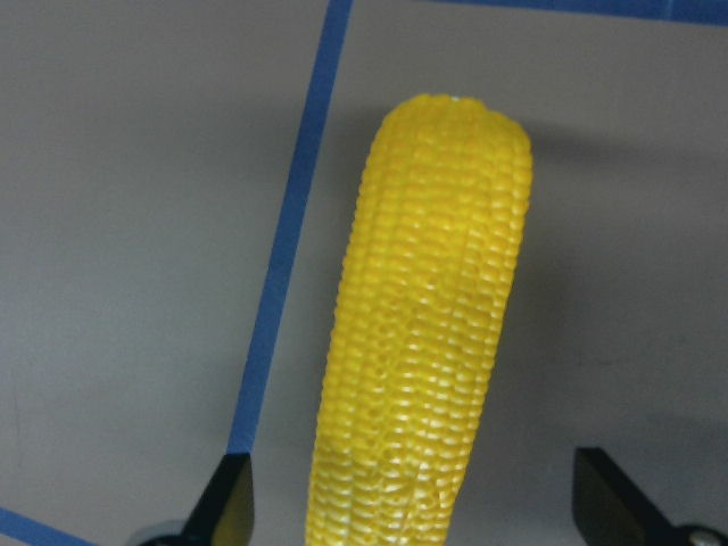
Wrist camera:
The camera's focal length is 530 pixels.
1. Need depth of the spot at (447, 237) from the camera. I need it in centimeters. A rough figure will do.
14 cm
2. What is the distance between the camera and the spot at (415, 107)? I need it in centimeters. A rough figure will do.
15 cm
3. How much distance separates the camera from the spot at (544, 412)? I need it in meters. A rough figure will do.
0.18 m
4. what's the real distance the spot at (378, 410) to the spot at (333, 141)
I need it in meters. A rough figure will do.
0.11 m
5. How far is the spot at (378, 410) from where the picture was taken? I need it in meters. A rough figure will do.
0.14 m
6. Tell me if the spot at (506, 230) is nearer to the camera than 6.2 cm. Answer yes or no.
No
